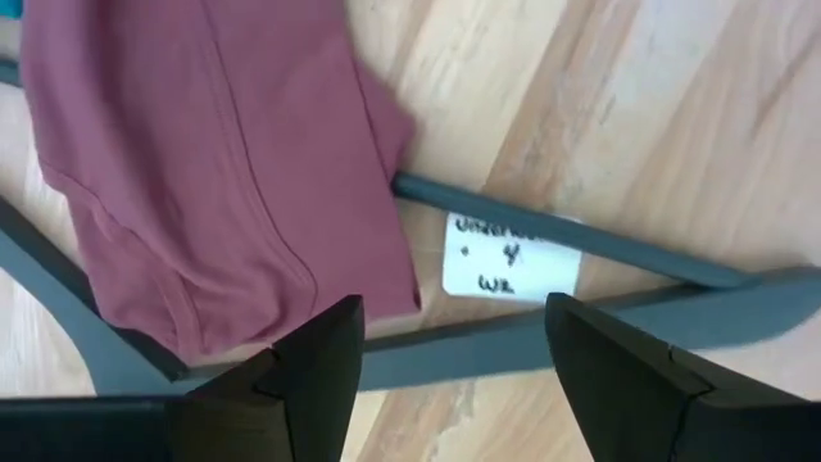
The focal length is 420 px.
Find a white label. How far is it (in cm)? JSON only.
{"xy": [506, 265], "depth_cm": 16.3}
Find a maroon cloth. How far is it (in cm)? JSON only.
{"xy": [223, 132], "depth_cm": 17.2}
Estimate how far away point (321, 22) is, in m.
0.15
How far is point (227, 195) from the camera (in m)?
0.18
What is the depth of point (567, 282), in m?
0.16
